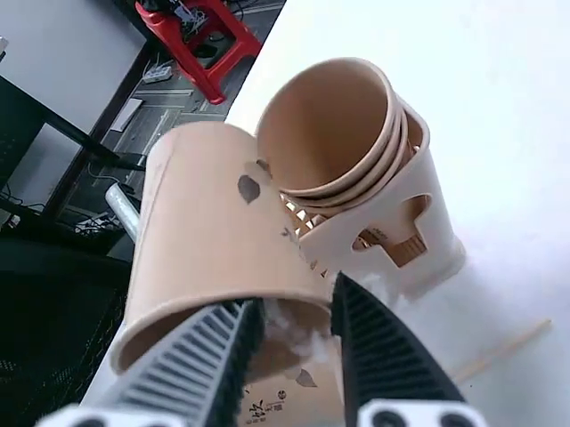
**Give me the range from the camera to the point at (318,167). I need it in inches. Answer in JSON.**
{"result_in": 9.5}

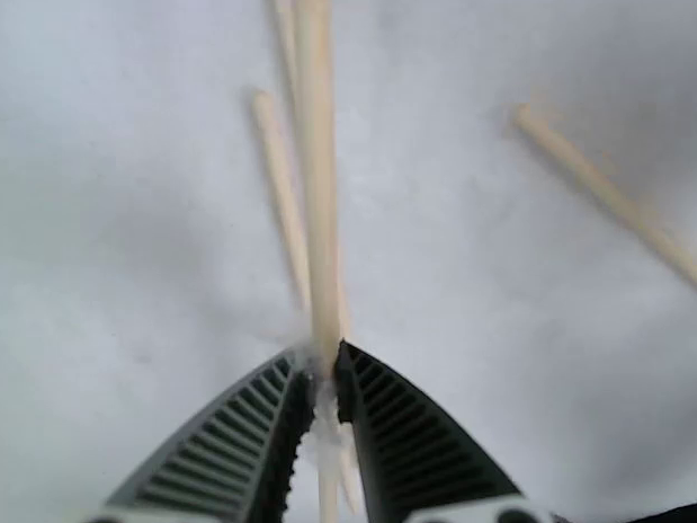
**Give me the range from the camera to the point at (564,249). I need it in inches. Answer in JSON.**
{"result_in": 6.6}

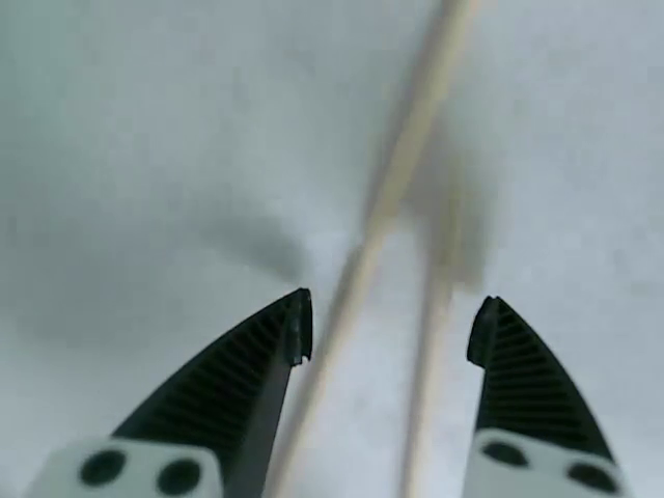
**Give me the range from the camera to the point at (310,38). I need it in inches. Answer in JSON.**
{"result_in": 4.1}

